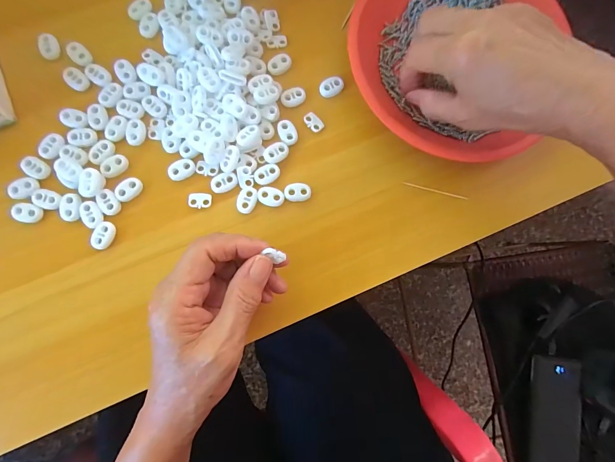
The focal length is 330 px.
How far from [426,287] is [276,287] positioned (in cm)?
66.2

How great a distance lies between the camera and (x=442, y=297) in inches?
32.21

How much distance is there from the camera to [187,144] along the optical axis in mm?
278

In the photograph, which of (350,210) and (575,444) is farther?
(575,444)

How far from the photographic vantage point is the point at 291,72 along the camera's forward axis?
29.7cm

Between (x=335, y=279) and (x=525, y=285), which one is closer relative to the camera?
(x=335, y=279)

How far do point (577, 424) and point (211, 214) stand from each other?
0.548m

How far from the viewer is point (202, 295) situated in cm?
21.1

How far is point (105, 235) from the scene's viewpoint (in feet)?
0.869

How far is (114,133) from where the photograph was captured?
0.275m

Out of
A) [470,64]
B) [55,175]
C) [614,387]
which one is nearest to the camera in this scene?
[470,64]

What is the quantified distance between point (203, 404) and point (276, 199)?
15.8 cm

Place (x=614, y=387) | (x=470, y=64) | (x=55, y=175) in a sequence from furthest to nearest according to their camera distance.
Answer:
(x=614, y=387)
(x=55, y=175)
(x=470, y=64)

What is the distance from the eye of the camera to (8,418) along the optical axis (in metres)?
0.251

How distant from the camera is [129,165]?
0.278 m

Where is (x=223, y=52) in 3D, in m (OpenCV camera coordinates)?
(-0.069, -0.148, 0.274)

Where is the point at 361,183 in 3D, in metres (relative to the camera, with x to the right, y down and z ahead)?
(0.046, -0.041, 0.283)

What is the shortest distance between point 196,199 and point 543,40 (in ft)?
0.865

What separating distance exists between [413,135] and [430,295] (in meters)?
0.629

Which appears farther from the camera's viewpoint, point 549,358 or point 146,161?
point 549,358

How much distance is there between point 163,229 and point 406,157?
8.55 inches

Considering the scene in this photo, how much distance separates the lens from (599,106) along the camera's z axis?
196 millimetres

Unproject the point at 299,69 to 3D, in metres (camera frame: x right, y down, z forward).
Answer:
(-0.007, -0.145, 0.298)
